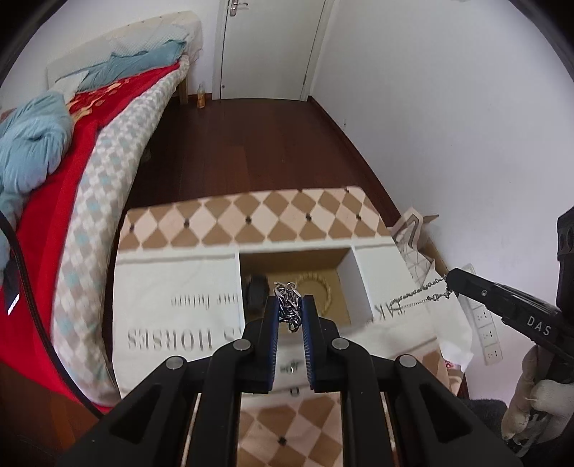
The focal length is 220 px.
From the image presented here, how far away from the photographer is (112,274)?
36.4 cm

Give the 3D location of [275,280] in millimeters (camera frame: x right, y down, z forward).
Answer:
(-22, 60, 356)

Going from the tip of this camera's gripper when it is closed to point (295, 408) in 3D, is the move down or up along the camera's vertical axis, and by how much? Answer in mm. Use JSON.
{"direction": "down", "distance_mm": 200}

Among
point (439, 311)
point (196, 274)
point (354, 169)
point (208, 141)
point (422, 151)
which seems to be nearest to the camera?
point (196, 274)

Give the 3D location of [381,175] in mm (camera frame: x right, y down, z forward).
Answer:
(546, -403, 1171)

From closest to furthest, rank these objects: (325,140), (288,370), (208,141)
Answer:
(288,370), (208,141), (325,140)

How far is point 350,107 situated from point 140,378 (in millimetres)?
1735

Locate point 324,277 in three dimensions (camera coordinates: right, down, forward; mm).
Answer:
(61, 58, 373)

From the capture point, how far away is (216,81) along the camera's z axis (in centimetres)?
150.0

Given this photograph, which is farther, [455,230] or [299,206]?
[455,230]

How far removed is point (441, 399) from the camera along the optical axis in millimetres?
43

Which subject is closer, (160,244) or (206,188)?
(160,244)

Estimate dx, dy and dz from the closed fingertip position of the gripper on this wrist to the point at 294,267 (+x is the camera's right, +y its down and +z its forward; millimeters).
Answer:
(10, 4, 226)

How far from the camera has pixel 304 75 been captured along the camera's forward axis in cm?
164.5

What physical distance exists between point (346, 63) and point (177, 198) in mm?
1503

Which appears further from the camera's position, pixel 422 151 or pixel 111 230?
pixel 422 151

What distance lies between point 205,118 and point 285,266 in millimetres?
1606

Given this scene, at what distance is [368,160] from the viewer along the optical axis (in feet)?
4.142

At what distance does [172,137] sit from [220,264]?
1.365 metres

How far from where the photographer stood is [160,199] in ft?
3.111

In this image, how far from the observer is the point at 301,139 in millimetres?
1438

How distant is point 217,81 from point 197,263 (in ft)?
6.357

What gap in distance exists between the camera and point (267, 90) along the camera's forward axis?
1.714 metres

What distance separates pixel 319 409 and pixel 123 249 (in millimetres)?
429

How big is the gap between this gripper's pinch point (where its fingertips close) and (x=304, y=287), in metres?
0.232

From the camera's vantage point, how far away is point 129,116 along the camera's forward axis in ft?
1.785

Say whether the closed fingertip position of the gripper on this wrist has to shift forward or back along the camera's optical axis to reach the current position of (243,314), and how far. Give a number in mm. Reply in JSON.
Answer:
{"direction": "forward", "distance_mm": 119}
